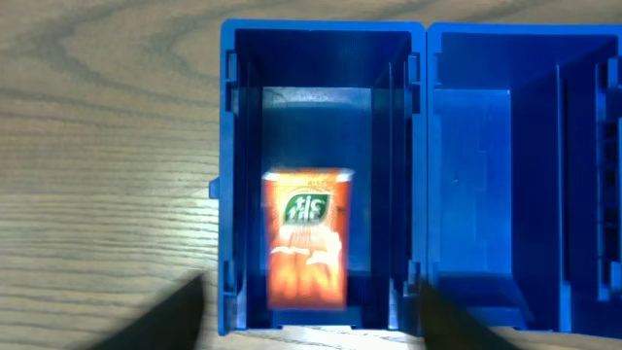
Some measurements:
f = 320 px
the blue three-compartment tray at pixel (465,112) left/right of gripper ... right
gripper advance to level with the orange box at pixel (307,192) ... 8.7 cm
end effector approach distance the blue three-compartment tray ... 16.0 cm
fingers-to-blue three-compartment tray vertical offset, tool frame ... 1.4 cm up
